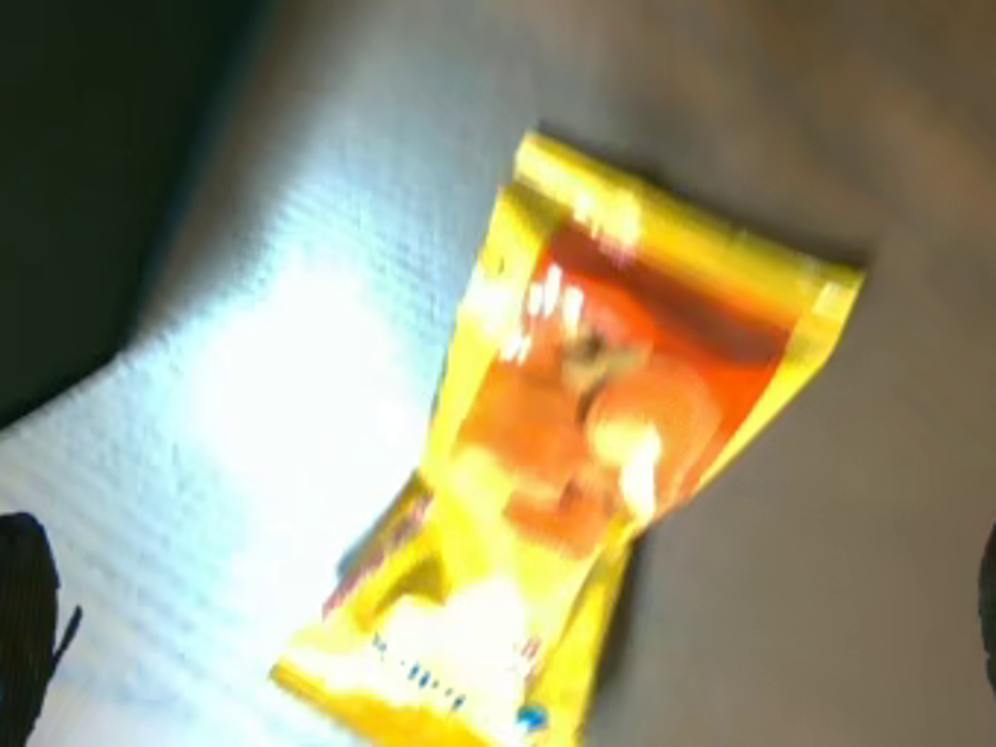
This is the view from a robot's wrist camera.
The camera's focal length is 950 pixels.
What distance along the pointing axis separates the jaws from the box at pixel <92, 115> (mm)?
74 mm
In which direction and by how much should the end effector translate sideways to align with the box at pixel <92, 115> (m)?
0.07 m to the left
